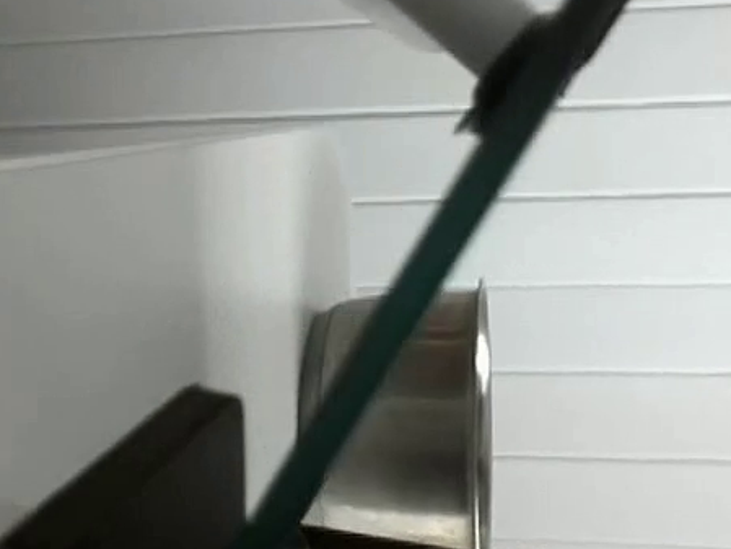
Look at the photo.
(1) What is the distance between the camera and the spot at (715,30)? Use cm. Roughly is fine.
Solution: 105 cm.
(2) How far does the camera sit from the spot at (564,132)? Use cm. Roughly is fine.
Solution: 108 cm.
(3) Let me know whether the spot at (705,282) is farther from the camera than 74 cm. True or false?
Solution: True.
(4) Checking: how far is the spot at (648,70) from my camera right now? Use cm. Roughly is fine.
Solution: 107 cm.
